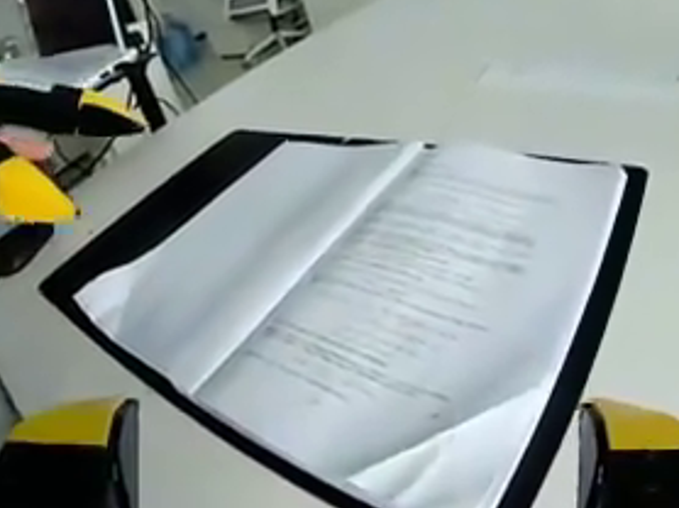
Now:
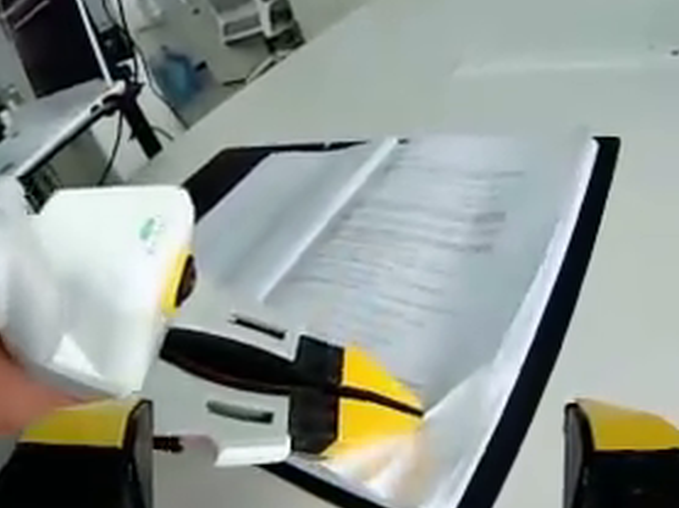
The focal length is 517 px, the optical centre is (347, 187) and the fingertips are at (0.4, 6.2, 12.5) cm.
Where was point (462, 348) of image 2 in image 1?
[494, 367]
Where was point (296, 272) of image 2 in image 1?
[317, 272]
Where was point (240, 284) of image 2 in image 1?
[255, 278]
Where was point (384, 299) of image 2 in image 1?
[412, 308]
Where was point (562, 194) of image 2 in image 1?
[592, 223]
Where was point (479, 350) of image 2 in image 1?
[511, 371]
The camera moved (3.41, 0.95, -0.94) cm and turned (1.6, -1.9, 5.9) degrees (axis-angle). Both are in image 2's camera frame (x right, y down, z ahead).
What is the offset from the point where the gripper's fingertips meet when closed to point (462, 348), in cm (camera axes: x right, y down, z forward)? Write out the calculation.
In image 1: (494, 367)
Lens distortion: too large to triangulate
Depth by eye: about 25.1 cm
Right of the camera: about 5.9 cm
Down from the camera: about 8.2 cm
Offset = (right, down, depth) - fingertips = (5.9, 8.2, 25.1) - (0.4, 6.2, 12.5) = (5.5, 2.0, 12.6) cm
Between the fingers? no
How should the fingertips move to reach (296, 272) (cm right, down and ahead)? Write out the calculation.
In image 1: (317, 272)
Lens distortion: small
Without the rotation = (317, 272) rotated by (-1.6, 1.9, -5.9) degrees = (344, 289)
Parallax in x = 344 - 296 = 48 px
Pixels from centre = 344 - 347 = -3 px
Depth = (focal length * move right - pixels from centre * move ahead) / parallax = (517 * 3.41 - (-3) * (-0.94)) / 48 = (1762.97 - 2.82) / 48 = 1760.15 / 48 = 36.7 cm
Right of the camera = (x - centre x) * depth / focal length = (296 - 347) * 36.7 / 517 = -3.6 cm
Down from the camera = (y - centre y) * depth / focal length = (272 - 187) * 36.7 / 517 = 6.0 cm
Offset = (right, down, depth) - fingertips = (-3.6, 6.0, 36.7) - (0.4, 6.2, 12.5) = (-4.0, -0.2, 24.2) cm
Between the fingers? no
